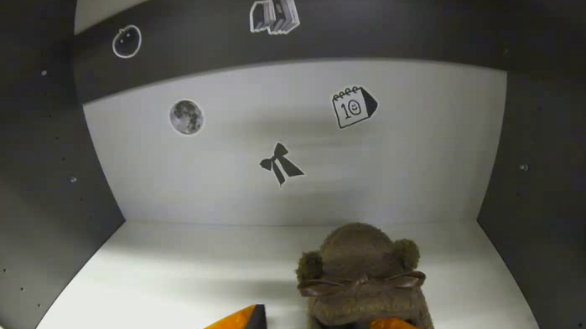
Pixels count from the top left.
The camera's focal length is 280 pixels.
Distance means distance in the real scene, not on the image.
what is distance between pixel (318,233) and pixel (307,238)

0.016 metres

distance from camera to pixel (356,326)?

0.107 metres

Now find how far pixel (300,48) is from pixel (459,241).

0.286 metres

